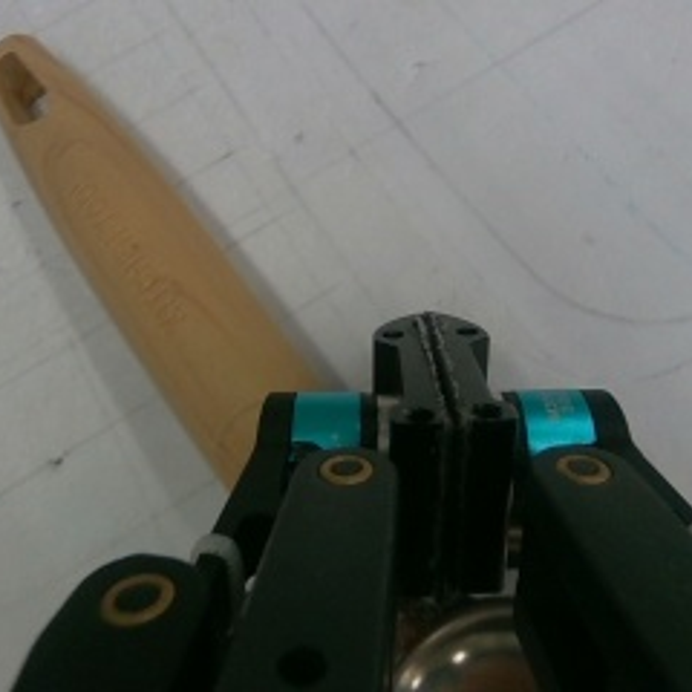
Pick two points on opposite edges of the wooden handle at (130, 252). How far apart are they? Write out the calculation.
Physical size ≈ 2.2 cm
Edge pixels: (91, 279), (189, 214)
Size in pixels = √((189 − 91)² + (279 − 214)²) = 118 px
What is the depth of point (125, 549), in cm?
11.0
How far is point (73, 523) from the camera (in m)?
0.112
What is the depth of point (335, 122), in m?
0.131
